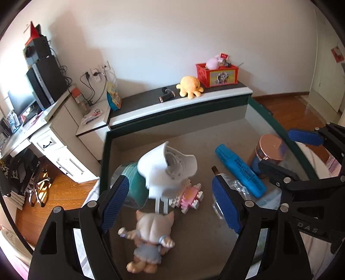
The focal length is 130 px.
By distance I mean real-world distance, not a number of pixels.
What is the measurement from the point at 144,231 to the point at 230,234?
10.5cm

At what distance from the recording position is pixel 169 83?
3.755ft

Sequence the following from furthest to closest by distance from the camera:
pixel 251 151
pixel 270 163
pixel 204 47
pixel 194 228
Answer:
pixel 204 47 → pixel 251 151 → pixel 194 228 → pixel 270 163

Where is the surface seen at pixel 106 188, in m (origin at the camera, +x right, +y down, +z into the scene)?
(-0.083, 0.063, 0.154)

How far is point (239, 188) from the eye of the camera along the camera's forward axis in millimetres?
150

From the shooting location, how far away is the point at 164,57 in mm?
959

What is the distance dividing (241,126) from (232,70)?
97.8 cm

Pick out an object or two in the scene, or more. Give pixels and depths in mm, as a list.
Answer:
- cat-like figurine [151, 237]: 113 mm
- pink-and-white block toy [191, 195]: 151 mm

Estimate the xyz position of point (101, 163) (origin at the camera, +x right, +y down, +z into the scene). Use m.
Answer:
(-0.095, 0.032, 0.169)

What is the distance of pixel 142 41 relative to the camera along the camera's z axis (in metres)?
0.823

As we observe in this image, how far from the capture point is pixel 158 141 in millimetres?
245

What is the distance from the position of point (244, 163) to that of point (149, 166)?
139 millimetres

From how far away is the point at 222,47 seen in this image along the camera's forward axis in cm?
94.7

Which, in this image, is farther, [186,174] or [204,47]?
[204,47]

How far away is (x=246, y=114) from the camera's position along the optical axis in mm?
242

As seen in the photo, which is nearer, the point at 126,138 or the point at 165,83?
the point at 126,138

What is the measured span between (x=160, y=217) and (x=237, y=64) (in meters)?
1.503

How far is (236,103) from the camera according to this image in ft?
0.741
